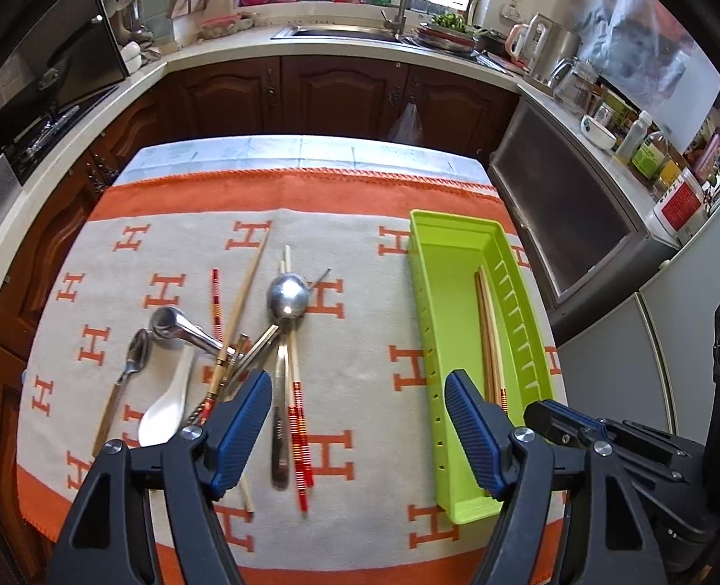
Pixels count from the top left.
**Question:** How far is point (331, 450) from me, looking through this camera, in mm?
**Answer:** roughly 216 mm

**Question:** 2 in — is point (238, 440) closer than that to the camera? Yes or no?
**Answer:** no

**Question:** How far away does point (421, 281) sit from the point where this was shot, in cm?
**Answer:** roughly 27.1 cm

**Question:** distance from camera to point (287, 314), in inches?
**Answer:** roughly 10.1 in

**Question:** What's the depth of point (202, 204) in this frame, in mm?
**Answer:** roughly 337 mm

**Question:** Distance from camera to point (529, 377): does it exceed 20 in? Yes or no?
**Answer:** no

